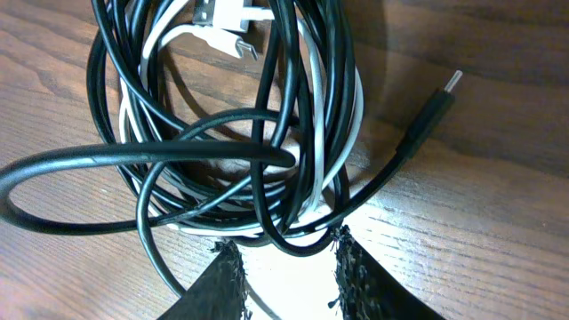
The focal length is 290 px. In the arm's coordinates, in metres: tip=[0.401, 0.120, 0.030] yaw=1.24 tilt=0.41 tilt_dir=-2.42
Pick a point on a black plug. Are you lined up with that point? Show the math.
Black plug: at (439, 102)
Spot straight below the gripper: (301, 234)
Gap right in the picture ≈ 0.044 m
Gap up in the picture ≈ 0.052 m
Picture right, in the arm's axes = (cos(yaw), sin(yaw)) = (cos(1.24), sin(1.24)) = (0.325, 0.946)
Picture up, in the arm's axes = (-sin(yaw), cos(yaw)) = (-0.946, 0.325)
Move = gap right × picture right + gap up × picture up = 0.044 × (0.325, 0.946) + 0.052 × (-0.946, 0.325) = (-0.035, 0.059) m
Goal = tip + move = (0.401, 0.120) + (-0.035, 0.059) = (0.366, 0.179) m
Length of the move = √((-0.035)² + 0.059²) = 0.069 m
Lined up (within 0.02 m)? 0.069 ≥ 0.02, so no
